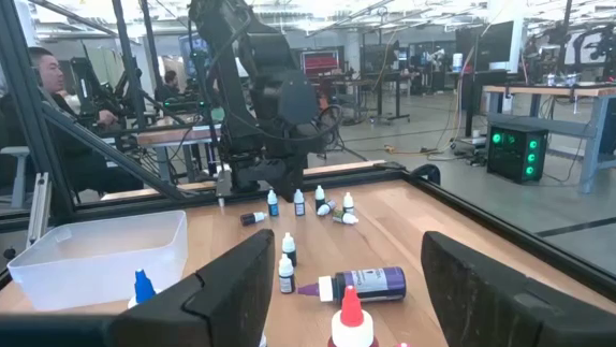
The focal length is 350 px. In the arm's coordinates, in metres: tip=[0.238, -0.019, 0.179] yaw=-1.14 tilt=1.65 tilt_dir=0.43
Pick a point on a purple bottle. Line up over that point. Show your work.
Purple bottle: pixel (378, 284)
Spot straight below the gripper: below the picture
Offset right in the picture ≈ 0.045 m
Offset up in the picture ≈ 0.237 m
Picture right, in the arm's axes = (cos(yaw), sin(yaw)) = (cos(-1.14), sin(-1.14)) = (0.418, -0.909)
Picture up, in the arm's axes = (-sin(yaw), cos(yaw)) = (0.909, 0.418)
Move = offset right × picture right + offset up × picture up = 0.045 × (0.418, -0.909) + 0.237 × (0.909, 0.418) = (0.234, 0.058) m
New position = tip + move = (0.238, -0.019) + (0.234, 0.058) = (0.472, 0.039) m
Distance to move = √(0.234² + 0.058²) = 0.241 m
Lined up to begin with (within 0.02 m)? 0.241 ≥ 0.02, so no
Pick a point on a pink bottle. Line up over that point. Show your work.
Pink bottle: pixel (352, 344)
Spot straight below the gripper: below the picture
Offset right in the picture ≈ 0.005 m
Offset up in the picture ≈ 0.080 m
Picture right, in the arm's axes = (cos(yaw), sin(yaw)) = (cos(-1.14), sin(-1.14)) = (0.418, -0.909)
Picture up, in the arm's axes = (-sin(yaw), cos(yaw)) = (0.909, 0.418)
Move = offset right × picture right + offset up × picture up = 0.005 × (0.418, -0.909) + 0.080 × (0.909, 0.418) = (0.075, 0.029) m
New position = tip + move = (0.238, -0.019) + (0.075, 0.029) = (0.313, 0.010) m
Distance to move = √(0.075² + 0.029²) = 0.080 m
Lined up to begin with (within 0.02 m)? 0.080 ≥ 0.02, so no
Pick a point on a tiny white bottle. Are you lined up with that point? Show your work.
Tiny white bottle: pixel (286, 272)
Spot straight below the gripper: below the picture
Offset right in the picture ≈ -0.059 m
Offset up in the picture ≈ 0.270 m
Picture right, in the arm's axes = (cos(yaw), sin(yaw)) = (cos(-1.14), sin(-1.14)) = (0.418, -0.909)
Picture up, in the arm's axes = (-sin(yaw), cos(yaw)) = (0.909, 0.418)
Move = offset right × picture right + offset up × picture up = -0.059 × (0.418, -0.909) + 0.270 × (0.909, 0.418) = (0.221, 0.166) m
New position = tip + move = (0.238, -0.019) + (0.221, 0.166) = (0.459, 0.147) m
Distance to move = √(0.221² + 0.166²) = 0.276 m
Lined up (within 0.02 m)? 0.276 ≥ 0.02, so no
